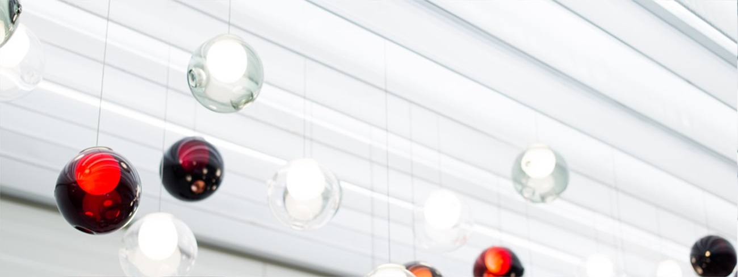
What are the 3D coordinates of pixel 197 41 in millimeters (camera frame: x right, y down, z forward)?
(-976, -552, 5762)

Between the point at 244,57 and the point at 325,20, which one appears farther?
the point at 325,20

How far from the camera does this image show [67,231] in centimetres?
690

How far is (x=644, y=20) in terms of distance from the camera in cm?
569

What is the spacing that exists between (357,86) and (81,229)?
272 cm

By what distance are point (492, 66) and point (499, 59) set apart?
0.06m

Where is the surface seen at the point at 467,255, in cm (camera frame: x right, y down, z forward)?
(84, 100, 859)

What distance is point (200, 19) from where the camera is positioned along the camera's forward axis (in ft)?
18.5

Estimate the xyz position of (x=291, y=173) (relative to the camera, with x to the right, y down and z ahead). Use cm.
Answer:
(-34, 15, 448)

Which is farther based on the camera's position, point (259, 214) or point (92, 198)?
point (259, 214)

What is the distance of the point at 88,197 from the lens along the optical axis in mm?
3838

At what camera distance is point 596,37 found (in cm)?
584

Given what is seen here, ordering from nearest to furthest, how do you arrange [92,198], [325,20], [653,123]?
1. [92,198]
2. [325,20]
3. [653,123]

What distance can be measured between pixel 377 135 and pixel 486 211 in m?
1.51

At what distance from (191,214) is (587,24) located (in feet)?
10.5

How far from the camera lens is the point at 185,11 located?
220 inches

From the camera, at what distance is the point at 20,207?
6758 millimetres

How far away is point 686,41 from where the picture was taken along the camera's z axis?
5.97 meters

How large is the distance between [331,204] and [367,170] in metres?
2.88

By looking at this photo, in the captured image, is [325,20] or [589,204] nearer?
[325,20]

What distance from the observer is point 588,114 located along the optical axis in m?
6.60

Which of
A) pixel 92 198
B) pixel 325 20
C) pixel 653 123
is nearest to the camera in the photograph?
pixel 92 198

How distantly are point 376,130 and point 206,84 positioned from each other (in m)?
3.06
